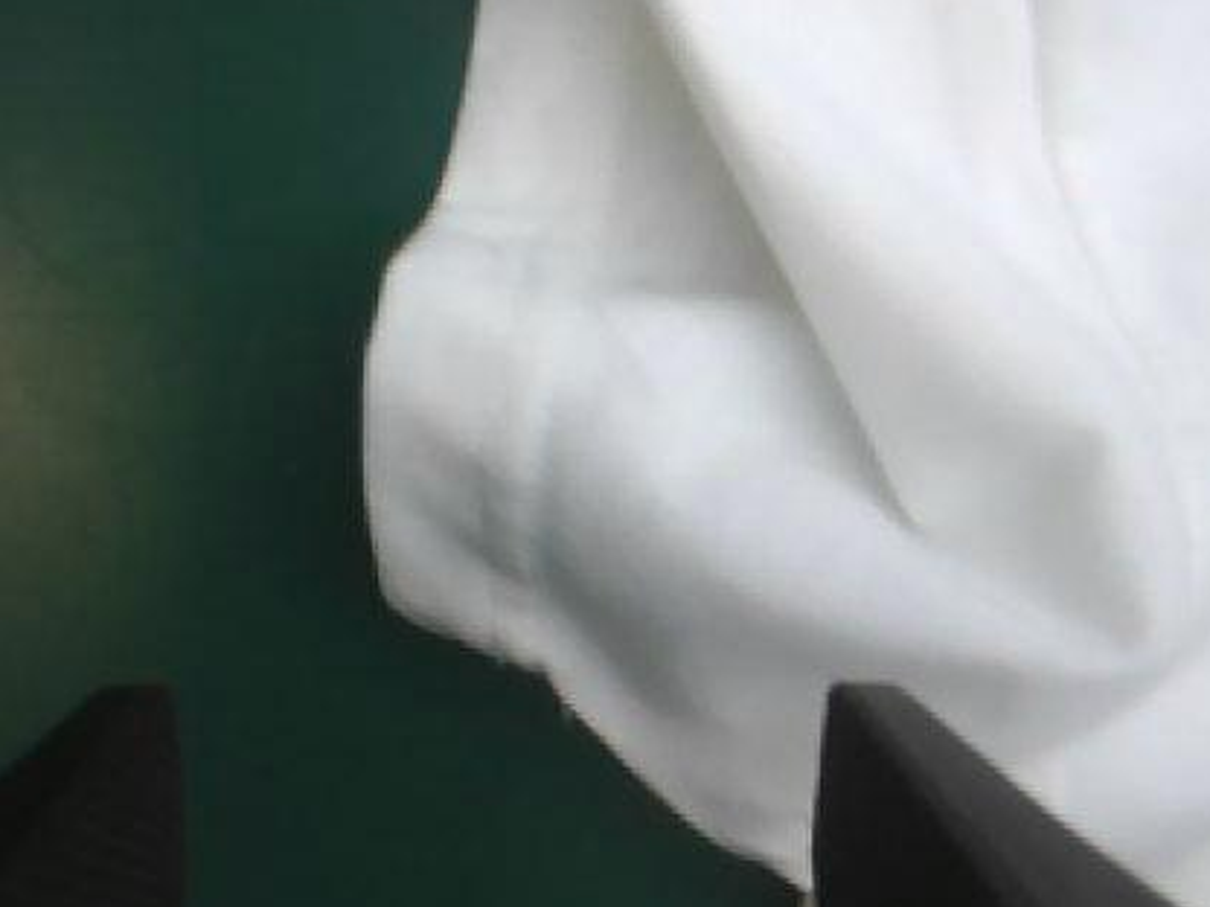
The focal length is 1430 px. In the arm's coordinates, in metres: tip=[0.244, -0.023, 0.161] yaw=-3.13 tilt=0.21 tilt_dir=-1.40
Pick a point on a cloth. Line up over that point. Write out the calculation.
Cloth: pixel (908, 292)
Going straight down, the gripper lands at: (522, 564)
Error right in the image ≈ 0.046 m
Error up in the image ≈ 0.035 m
Image right, in the arm's axes = (cos(yaw), sin(yaw)) = (cos(-3.13), sin(-3.13)) = (-1.000, -0.012)
Image up, in the arm's axes = (-sin(yaw), cos(yaw)) = (0.012, -1.000)
Move = error right × image right + error up × image up = 0.046 × (-1.000, -0.012) + 0.035 × (0.012, -1.000) = (-0.046, -0.036) m
Goal = tip + move = (0.244, -0.023) + (-0.046, -0.036) = (0.198, -0.059) m
Distance to move = √((-0.046)² + (-0.036)²) = 0.058 m
Lined up before the move (within 0.02 m)? 0.058 ≥ 0.02, so no
